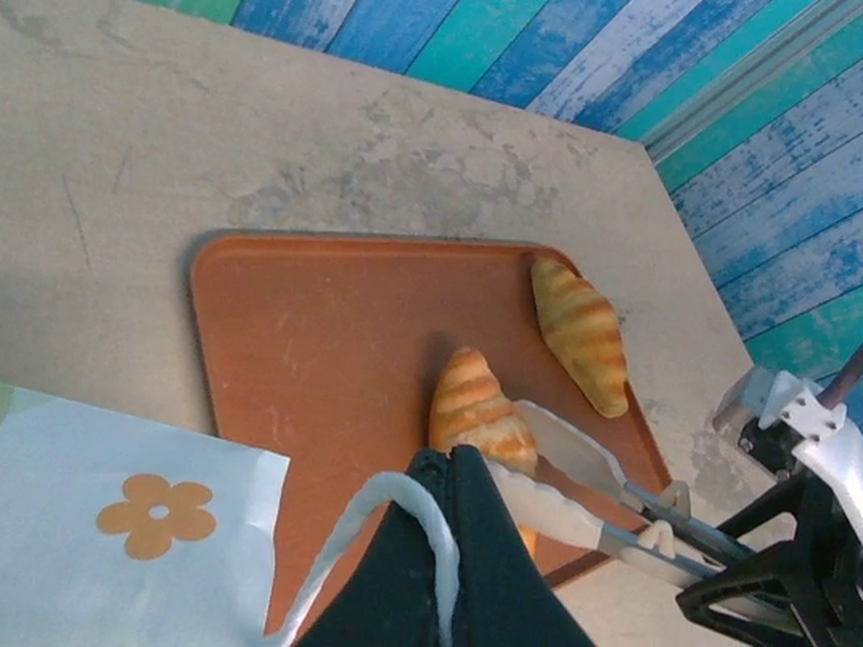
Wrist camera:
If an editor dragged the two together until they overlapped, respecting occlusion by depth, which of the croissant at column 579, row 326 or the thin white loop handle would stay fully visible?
the thin white loop handle
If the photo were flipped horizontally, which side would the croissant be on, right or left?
left
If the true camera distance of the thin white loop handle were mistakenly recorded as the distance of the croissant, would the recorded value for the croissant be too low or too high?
too low
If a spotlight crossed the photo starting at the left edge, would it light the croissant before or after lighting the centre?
after
